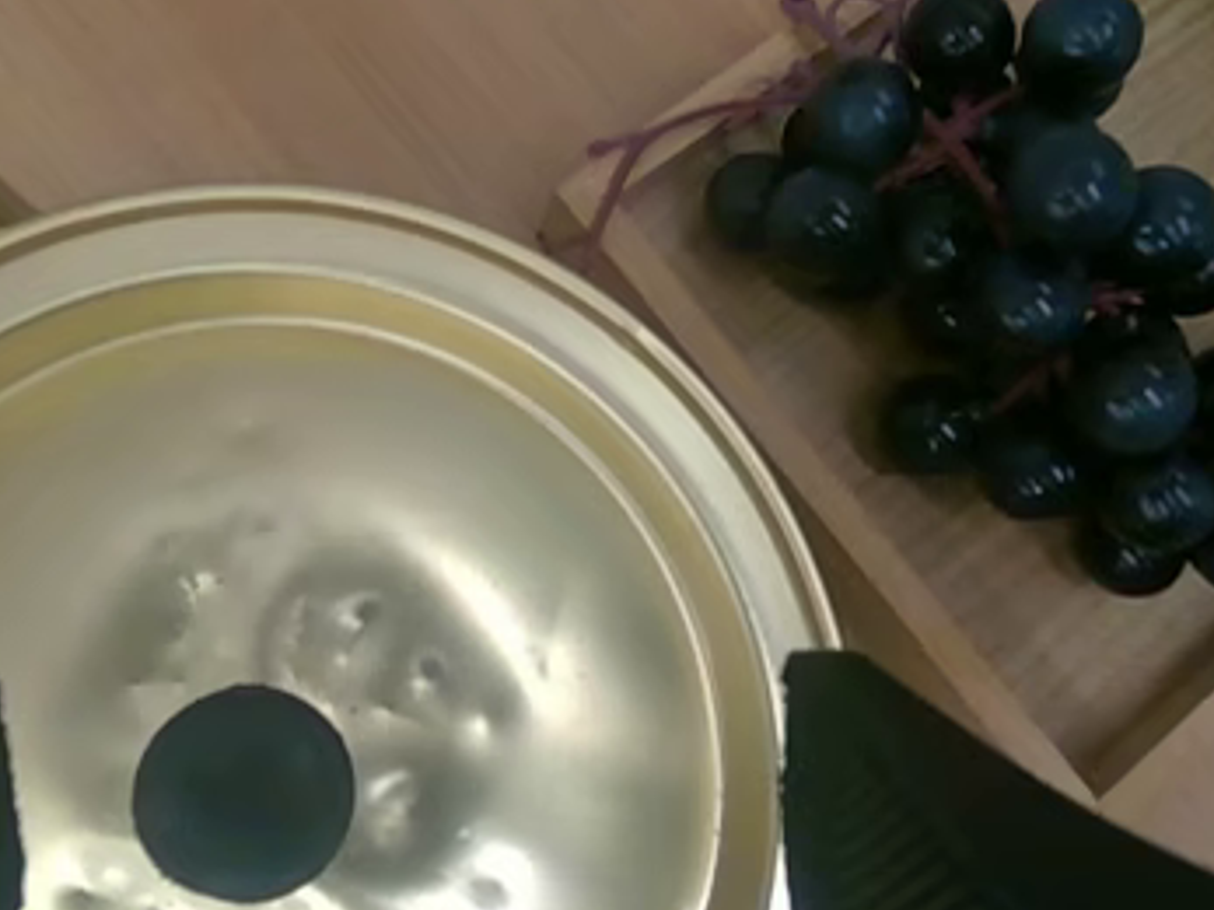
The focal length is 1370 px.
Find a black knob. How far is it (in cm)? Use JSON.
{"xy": [243, 792], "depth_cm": 15.9}
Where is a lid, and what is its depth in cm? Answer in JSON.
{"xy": [467, 638], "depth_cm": 19.2}
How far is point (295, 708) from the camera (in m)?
0.165
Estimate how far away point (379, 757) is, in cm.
18.5
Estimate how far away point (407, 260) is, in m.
0.202
